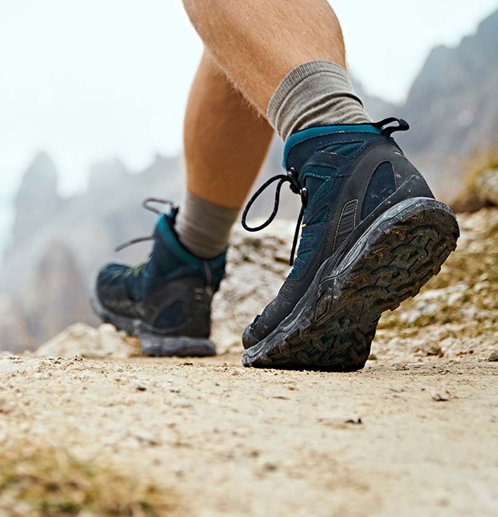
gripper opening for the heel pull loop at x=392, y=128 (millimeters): 17
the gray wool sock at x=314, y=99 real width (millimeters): 90
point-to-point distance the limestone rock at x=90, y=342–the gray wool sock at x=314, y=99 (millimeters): 898
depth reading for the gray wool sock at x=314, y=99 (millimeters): 870
